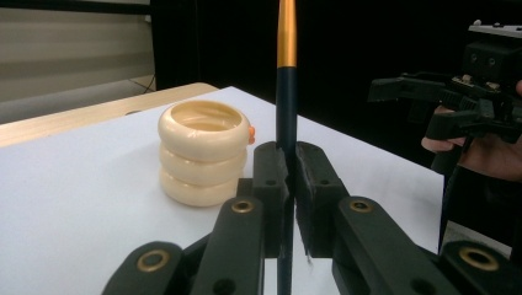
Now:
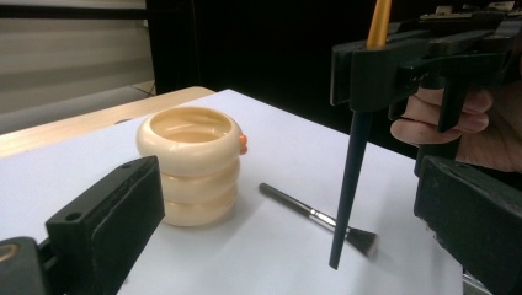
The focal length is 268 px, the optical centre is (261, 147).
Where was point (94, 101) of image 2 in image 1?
[93, 93]
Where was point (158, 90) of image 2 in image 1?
[158, 85]
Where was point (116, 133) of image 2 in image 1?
[128, 123]
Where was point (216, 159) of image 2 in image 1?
[228, 146]
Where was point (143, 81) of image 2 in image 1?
[142, 76]
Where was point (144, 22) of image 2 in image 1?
[146, 17]
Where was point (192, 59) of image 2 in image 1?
[193, 56]
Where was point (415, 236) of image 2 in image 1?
[400, 224]
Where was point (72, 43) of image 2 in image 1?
[73, 35]
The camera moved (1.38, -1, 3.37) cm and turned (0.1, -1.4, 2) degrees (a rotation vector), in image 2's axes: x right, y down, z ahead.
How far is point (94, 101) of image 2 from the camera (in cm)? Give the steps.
Same point in image 1: (93, 93)
Lens distortion: small
Without the rotation = (93, 93) rotated by (-0.1, 1.4, -2) degrees = (100, 100)
Disparity in x = 100 - 94 = 6 px, too small to triangulate
Depth ≈ 145.9 cm
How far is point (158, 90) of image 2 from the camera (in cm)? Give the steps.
Same point in image 1: (158, 85)
Lens distortion: small
Without the rotation = (158, 85) rotated by (-0.1, 1.4, -2) degrees = (163, 90)
Disparity in x = 163 - 158 = 5 px, too small to triangulate
Depth ≈ 140.8 cm
